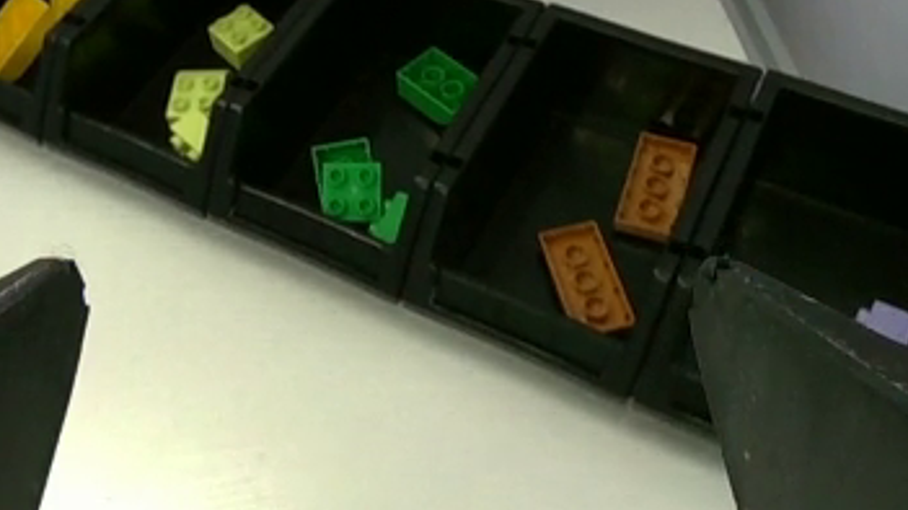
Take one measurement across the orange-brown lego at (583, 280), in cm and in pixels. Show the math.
Physical span ≈ 3.2 cm
Endpoints: (556, 290), (615, 269)
Apparent span = √((615 − 556)² + (290 − 269)²) = 63 px
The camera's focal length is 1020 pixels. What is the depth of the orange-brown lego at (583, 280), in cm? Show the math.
Distance = focal length × physical span / apparent span = 1020 × 3.2 / 63 = 51.8 cm
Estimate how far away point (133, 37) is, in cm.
62.2
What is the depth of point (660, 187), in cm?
54.9
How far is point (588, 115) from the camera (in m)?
0.59
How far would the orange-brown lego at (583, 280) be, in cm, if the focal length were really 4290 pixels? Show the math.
Distance = focal length × physical span / apparent span = 4290 × 3.2 / 63 = 217.9 cm
